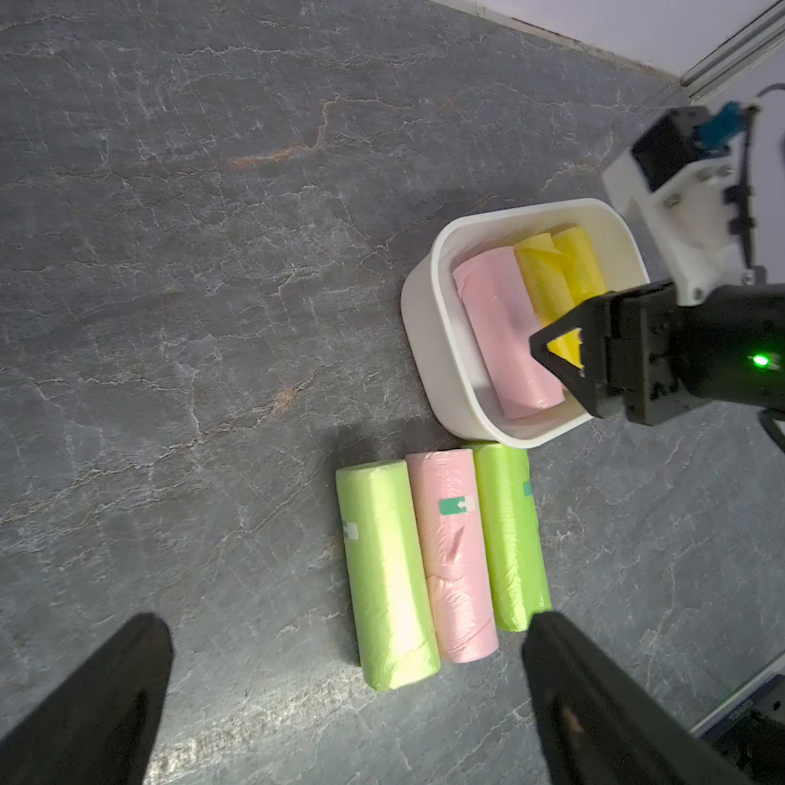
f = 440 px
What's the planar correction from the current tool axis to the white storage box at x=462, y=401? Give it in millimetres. 90 mm right and 65 mm down.
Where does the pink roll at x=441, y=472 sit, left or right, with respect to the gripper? Right.
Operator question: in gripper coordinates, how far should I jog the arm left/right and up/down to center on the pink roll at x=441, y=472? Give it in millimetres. 71 mm right and 98 mm down.
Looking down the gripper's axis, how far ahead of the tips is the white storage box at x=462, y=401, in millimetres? Roughly 218 mm.
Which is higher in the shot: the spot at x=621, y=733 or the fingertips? The fingertips.
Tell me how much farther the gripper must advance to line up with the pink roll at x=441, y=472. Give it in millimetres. Roughly 184 mm.
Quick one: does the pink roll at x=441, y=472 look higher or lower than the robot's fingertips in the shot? Higher.
